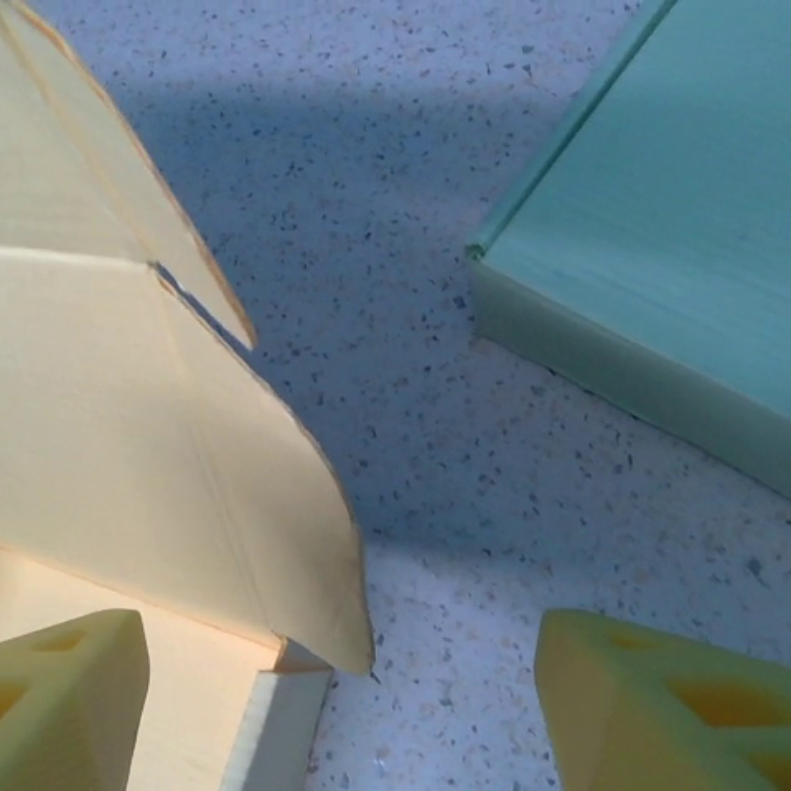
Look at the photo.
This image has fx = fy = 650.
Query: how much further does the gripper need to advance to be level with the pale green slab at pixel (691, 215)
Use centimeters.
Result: Roughly 9.3 cm.
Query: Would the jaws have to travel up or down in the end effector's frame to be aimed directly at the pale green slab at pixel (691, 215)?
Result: The gripper should go up.
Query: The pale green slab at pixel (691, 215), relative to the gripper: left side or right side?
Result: The pale green slab at pixel (691, 215)? right.
